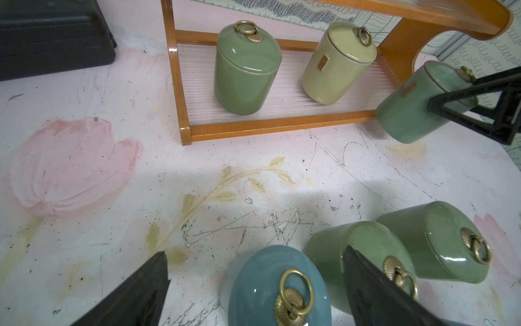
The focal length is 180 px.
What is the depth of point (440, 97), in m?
0.223
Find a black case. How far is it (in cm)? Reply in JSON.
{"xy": [55, 34], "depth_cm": 19.7}
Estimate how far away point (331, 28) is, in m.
0.253
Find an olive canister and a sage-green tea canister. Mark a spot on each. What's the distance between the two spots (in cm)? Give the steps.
Olive canister: at (440, 237), depth ≈ 18.2 cm
Sage-green tea canister: at (248, 58), depth ≈ 19.1 cm
Gap across the image ≈ 25.7 cm
Depth gap = 19.1 - 18.2 = 0.9 cm
Distance = √(gap across the image² + depth gap²) = √(25.7² + 0.9²) = 25.7 cm
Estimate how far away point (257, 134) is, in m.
0.274
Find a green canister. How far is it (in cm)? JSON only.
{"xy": [369, 238], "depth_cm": 16.0}
